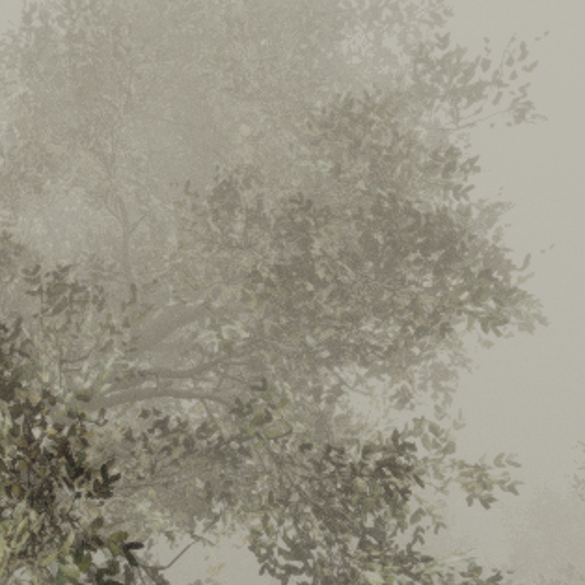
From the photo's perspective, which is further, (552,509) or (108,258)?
(552,509)

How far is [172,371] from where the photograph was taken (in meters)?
10.4

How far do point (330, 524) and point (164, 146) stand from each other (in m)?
8.41

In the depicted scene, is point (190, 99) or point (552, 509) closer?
point (190, 99)

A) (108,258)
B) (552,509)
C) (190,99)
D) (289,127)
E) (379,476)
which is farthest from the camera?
(552,509)

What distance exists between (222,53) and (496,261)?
5.66 meters

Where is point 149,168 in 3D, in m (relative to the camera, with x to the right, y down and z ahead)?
(-3.22, -2.77, 12.89)

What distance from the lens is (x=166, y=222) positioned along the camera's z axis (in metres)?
12.1

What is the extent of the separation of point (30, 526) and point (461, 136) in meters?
10.6

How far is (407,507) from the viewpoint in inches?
321

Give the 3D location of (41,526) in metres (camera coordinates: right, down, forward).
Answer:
(-2.36, 2.20, 5.23)

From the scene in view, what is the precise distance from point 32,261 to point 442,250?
8336 mm

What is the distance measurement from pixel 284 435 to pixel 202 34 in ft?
25.2

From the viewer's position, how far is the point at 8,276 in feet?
27.4

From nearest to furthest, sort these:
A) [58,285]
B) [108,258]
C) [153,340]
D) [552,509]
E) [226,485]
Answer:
[58,285]
[226,485]
[153,340]
[108,258]
[552,509]

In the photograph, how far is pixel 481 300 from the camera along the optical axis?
774cm

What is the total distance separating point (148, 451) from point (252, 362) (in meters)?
3.10

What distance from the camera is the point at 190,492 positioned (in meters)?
12.5

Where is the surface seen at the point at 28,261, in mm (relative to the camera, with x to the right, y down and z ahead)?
(-5407, -652, 11390)

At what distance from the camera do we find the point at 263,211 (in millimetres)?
8965

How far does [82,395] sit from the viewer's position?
637 cm

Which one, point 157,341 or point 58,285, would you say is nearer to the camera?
point 58,285

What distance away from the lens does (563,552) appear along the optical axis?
3338 cm
